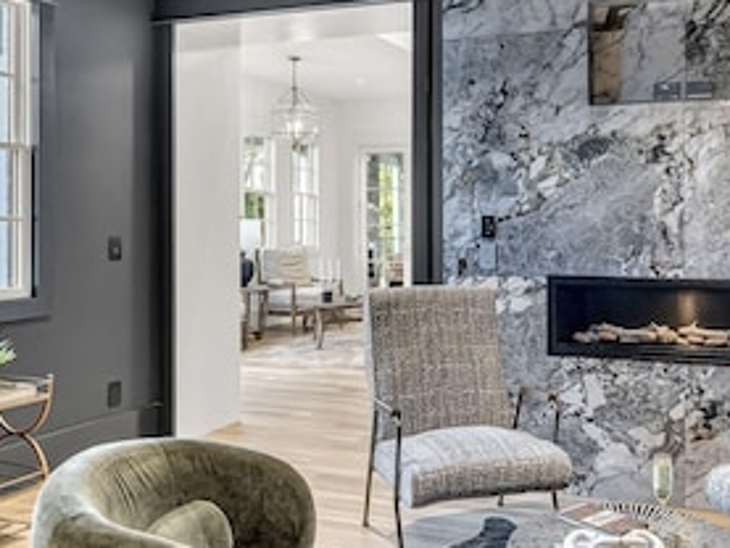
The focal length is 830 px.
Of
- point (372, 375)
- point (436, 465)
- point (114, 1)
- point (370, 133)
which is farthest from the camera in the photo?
point (370, 133)

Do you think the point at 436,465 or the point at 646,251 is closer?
the point at 436,465

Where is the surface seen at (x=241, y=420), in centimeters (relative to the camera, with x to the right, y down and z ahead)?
(-75, 92, 557)

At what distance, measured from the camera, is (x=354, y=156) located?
1143cm

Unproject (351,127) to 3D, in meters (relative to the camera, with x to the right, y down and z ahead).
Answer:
(-0.13, -2.03, 11.43)

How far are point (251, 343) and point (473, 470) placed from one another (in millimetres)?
5956

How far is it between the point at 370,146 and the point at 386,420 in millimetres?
7907

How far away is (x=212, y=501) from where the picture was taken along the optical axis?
230 cm

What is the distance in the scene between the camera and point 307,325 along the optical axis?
397 inches

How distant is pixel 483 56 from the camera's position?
13.2 ft

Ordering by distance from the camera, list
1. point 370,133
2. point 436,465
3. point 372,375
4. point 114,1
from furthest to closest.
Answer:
1. point 370,133
2. point 114,1
3. point 372,375
4. point 436,465

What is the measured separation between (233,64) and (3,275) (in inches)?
76.5

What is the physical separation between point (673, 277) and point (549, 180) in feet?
2.46

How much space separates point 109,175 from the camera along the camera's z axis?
15.6 ft

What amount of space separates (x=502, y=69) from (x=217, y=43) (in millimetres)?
2021

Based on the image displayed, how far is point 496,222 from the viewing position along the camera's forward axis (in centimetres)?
404

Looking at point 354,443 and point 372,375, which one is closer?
point 372,375

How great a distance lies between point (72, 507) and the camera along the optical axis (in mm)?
1795

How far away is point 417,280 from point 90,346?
1767 mm

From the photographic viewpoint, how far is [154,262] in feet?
16.6

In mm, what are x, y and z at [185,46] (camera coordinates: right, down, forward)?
(-1035, -1368, 5068)

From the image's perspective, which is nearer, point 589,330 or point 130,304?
point 589,330

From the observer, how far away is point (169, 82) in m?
4.96
